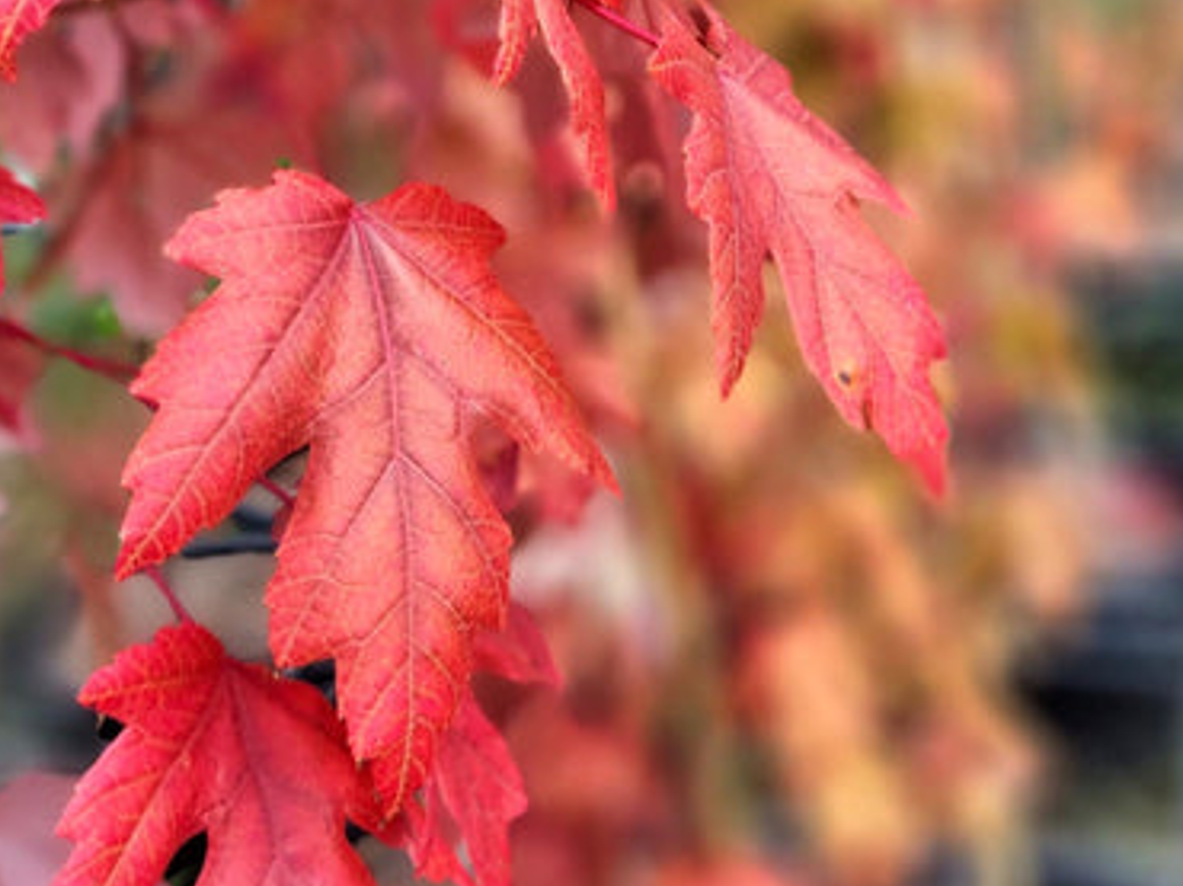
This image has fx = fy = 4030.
The distance from the camera to the red maple leaf located at (366, 427) comes out to 63.7 cm.
The 3D distance between the surface at (455, 596) and the red maple leaf located at (366, 427) comes to 3.0 cm.
Looking through the camera, the surface at (430, 458) is about 63.7 cm away.
